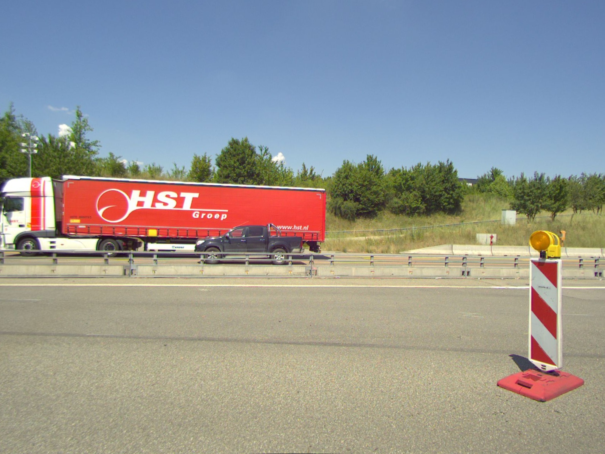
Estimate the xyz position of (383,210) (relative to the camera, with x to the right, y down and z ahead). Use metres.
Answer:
(11.06, -2.22, 51.01)

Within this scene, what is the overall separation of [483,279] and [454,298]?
4668mm

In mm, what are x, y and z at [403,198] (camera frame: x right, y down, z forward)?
(13983, -3785, 51608)

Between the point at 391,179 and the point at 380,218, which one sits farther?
the point at 391,179

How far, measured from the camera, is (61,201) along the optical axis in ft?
61.5

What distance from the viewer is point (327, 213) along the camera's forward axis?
835 inches

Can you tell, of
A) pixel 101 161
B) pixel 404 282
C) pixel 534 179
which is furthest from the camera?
pixel 101 161

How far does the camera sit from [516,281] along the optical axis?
12.1m

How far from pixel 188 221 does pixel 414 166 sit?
42.8 metres

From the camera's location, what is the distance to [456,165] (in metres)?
57.0

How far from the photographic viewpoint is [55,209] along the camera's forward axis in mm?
18704

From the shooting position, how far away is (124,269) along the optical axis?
11.9m

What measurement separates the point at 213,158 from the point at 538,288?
142 ft

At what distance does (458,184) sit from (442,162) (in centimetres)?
396

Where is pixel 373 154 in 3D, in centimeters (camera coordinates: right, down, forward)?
(997, -981, 5243)

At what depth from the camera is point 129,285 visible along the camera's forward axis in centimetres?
910

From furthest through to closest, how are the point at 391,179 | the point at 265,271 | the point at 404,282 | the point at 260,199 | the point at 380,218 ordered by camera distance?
the point at 391,179 > the point at 380,218 > the point at 260,199 > the point at 265,271 > the point at 404,282

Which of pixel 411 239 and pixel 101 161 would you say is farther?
pixel 101 161

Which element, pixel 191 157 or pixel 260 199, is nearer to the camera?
pixel 260 199

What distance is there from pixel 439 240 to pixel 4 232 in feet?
107

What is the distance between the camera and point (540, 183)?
3909cm

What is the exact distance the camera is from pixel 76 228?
745 inches

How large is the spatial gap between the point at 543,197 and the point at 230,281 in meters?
40.0
